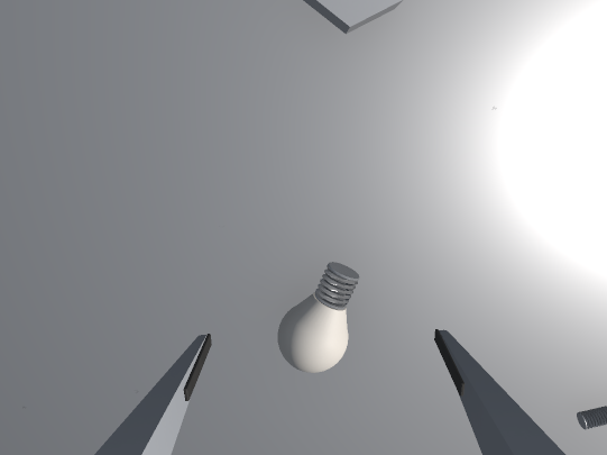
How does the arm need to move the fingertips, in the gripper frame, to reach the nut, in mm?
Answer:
Right by 8 mm / up by 108 mm / forward by 18 mm.
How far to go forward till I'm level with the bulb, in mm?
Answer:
Approximately 7 mm.
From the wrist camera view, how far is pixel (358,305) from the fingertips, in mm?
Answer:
Approximately 36 mm.
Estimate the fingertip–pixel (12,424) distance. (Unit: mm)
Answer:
Approximately 159 mm.
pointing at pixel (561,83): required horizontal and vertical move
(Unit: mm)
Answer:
Right by 88 mm / up by 85 mm.
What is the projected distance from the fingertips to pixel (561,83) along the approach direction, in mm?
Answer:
Approximately 37 mm.
